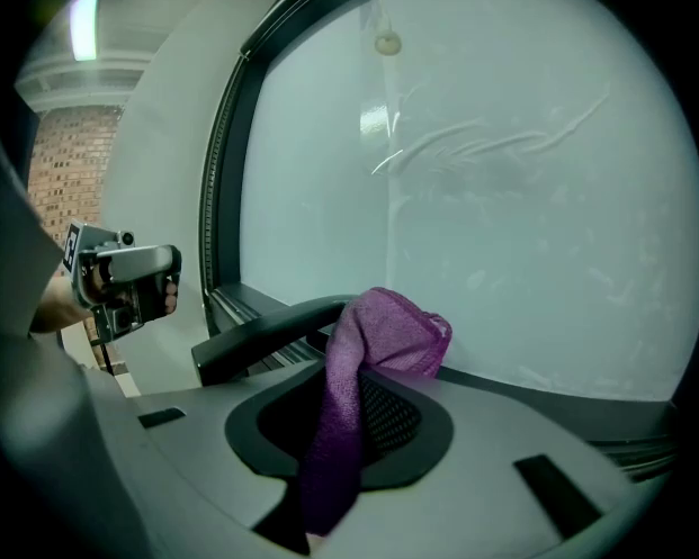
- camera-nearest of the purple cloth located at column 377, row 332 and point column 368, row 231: The purple cloth located at column 377, row 332.
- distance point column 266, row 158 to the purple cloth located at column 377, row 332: 382 millimeters.
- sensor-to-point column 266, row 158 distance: 281 millimeters.
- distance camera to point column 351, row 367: 78 millimeters.
